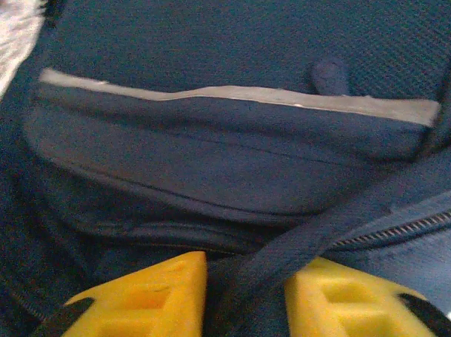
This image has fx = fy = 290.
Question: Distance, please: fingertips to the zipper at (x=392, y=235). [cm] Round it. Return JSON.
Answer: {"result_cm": 5}

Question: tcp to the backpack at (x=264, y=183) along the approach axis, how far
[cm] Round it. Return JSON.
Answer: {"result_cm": 2}

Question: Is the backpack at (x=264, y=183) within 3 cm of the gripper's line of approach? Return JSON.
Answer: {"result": true}

